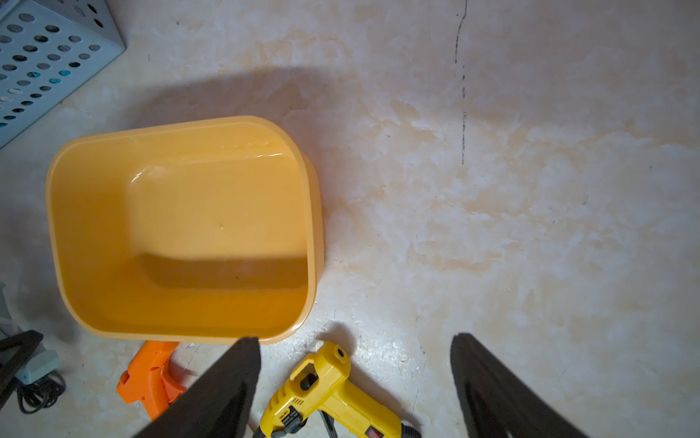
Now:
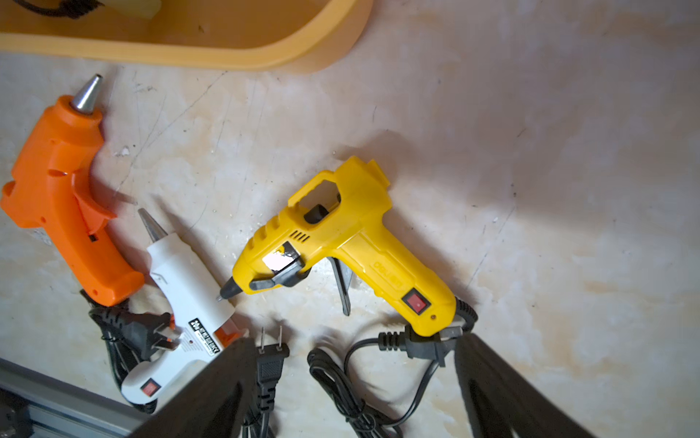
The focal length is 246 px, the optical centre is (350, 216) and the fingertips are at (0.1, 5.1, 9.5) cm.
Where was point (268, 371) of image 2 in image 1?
out of view
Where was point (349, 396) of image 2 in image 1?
out of view
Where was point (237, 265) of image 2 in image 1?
[262, 420]
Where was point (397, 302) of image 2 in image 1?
[362, 436]
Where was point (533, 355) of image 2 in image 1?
out of view
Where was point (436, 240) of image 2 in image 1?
[385, 383]
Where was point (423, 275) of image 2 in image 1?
[376, 415]
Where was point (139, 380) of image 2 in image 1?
out of view
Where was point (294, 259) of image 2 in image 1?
[295, 416]
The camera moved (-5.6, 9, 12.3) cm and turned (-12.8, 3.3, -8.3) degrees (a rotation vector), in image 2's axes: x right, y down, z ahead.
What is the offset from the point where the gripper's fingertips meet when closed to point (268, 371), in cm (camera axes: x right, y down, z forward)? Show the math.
In image 1: out of view, so can't triangulate
Estimated depth ≈ 18.7 cm
Right of the camera ≈ -6.3 cm
Down from the camera ≈ 11.1 cm
From the fingertips = (right, down, depth) - fingertips = (-6.3, 11.1, 18.7) - (0.1, 5.1, 9.5) = (-6.4, 6.0, 9.2) cm
Between the fingers? no
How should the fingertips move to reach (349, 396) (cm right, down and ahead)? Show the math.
In image 1: out of view, so can't triangulate
Estimated depth ≈ 19.3 cm
Right of the camera ≈ -0.2 cm
Down from the camera ≈ 13.2 cm
From the fingertips = (right, down, depth) - fingertips = (-0.2, 13.2, 19.3) - (0.1, 5.1, 9.5) = (-0.3, 8.1, 9.8) cm
Between the fingers? no
